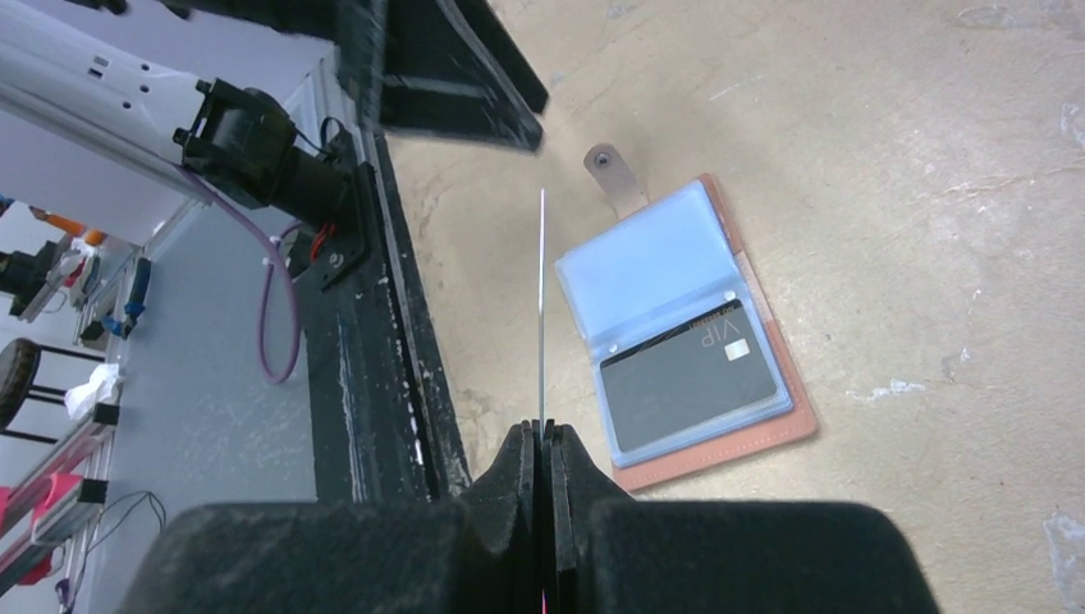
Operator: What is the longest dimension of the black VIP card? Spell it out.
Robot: eight centimetres
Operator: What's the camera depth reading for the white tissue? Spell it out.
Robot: seventy-five centimetres
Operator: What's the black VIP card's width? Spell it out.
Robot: five centimetres
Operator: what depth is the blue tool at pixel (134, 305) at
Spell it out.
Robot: eighty-one centimetres
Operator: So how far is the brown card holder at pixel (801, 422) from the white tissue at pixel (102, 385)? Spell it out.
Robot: eighty-eight centimetres
